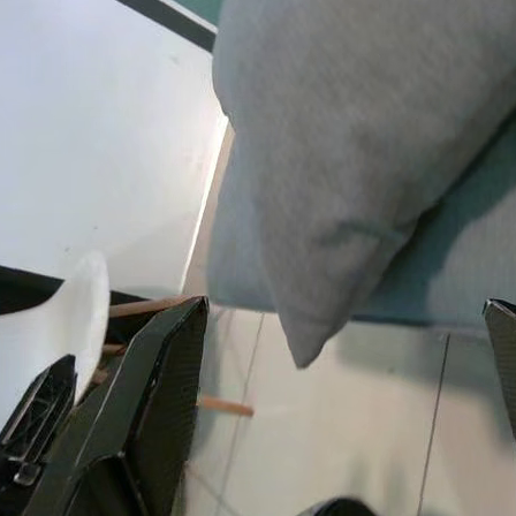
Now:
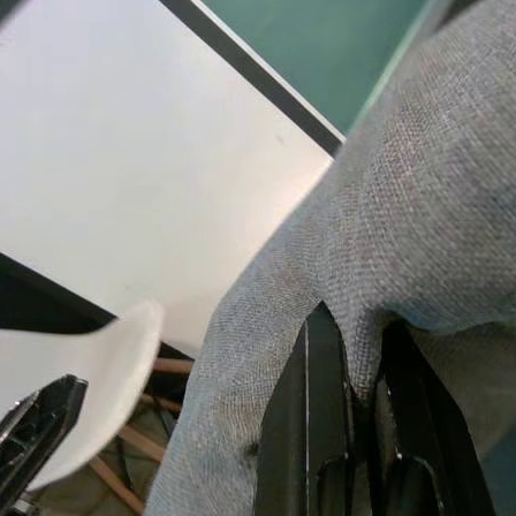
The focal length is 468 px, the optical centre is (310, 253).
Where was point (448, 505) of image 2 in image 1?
on the gripper
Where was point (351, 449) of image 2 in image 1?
on the gripper
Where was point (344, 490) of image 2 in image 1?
on the gripper
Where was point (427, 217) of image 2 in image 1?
out of view
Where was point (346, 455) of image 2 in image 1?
on the gripper
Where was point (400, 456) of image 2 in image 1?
on the gripper
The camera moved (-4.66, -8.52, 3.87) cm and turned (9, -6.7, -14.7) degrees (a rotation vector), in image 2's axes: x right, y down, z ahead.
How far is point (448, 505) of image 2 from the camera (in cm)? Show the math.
In image 1: it moves with the camera, so can't triangulate
Estimated depth ≈ 6.4 cm
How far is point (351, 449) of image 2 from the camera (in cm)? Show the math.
In image 1: it moves with the camera, so can't triangulate
Estimated depth ≈ 6.8 cm
